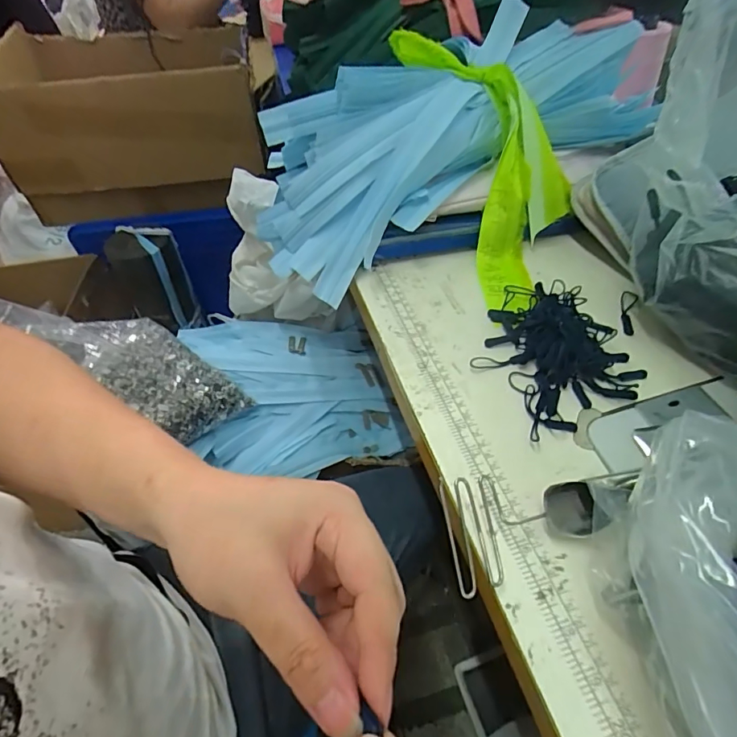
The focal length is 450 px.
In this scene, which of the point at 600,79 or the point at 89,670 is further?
the point at 600,79

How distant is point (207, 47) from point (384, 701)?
1262 mm

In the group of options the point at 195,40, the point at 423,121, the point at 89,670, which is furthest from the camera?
the point at 195,40

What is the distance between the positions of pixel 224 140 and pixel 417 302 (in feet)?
2.232

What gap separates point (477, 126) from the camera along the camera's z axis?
1.641 feet

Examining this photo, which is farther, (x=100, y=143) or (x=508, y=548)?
(x=100, y=143)

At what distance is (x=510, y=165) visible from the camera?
0.493 m

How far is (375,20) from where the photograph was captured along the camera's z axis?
582 mm

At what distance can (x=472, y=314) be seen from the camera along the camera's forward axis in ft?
1.486

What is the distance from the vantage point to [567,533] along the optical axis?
0.985 ft

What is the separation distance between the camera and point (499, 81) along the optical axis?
0.489 m

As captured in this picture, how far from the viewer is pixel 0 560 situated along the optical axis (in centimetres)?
20.0

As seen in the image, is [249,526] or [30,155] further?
[30,155]

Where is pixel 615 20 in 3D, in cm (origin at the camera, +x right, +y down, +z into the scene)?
(29.6, -41.6, 53.4)

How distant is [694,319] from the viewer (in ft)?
1.225

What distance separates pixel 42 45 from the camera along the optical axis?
1.011 meters

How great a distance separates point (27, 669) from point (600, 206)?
56.1 cm

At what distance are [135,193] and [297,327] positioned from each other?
0.595 meters

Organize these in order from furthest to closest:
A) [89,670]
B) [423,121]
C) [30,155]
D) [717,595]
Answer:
[30,155], [423,121], [89,670], [717,595]

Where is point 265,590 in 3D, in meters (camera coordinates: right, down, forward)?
(-0.042, 0.091, 0.183)

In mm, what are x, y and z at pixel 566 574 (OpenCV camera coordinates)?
(131, 137, 297)

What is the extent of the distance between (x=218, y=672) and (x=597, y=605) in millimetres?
306

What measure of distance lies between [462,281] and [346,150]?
180 millimetres
